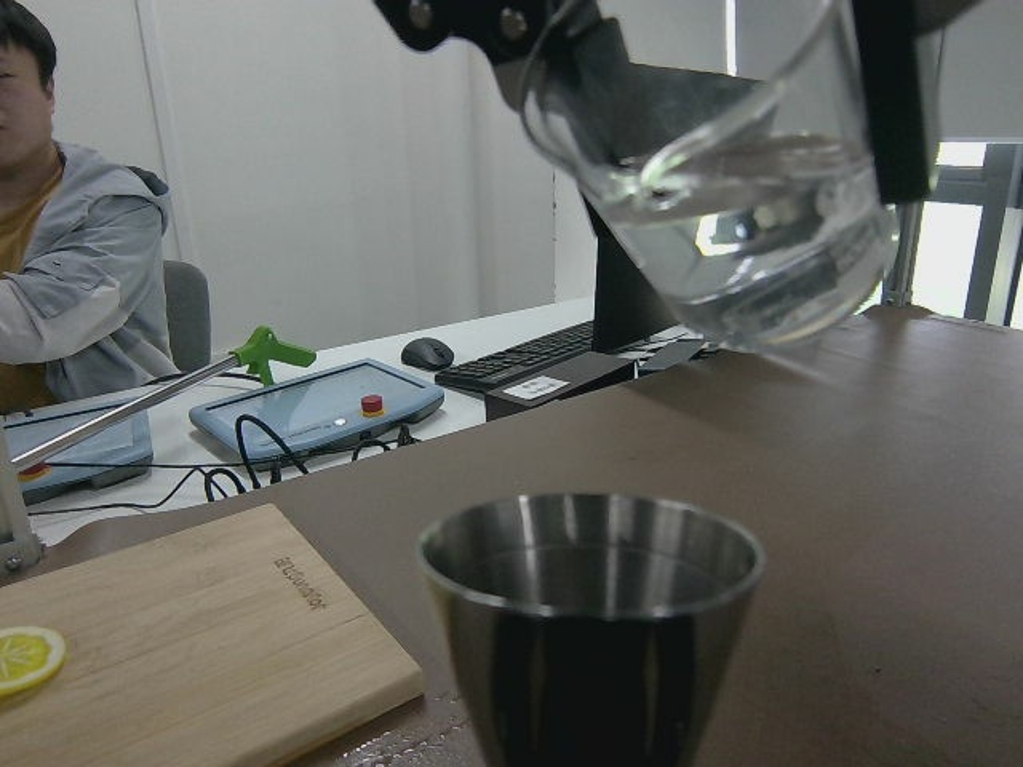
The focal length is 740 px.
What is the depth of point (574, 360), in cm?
109.2
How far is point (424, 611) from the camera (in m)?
0.48
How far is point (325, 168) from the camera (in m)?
2.59
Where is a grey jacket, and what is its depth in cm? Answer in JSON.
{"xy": [72, 272], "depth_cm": 115.9}
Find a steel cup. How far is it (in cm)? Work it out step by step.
Position in the image: (592, 625)
Endpoints: (445, 629), (740, 629)
Size in pixels = 740 - 445 = 295 px
Actual size: about 3.8 cm
Distance = focal length * actual size / size in pixels = 740 * 3.8 / 295 = 9.5 cm
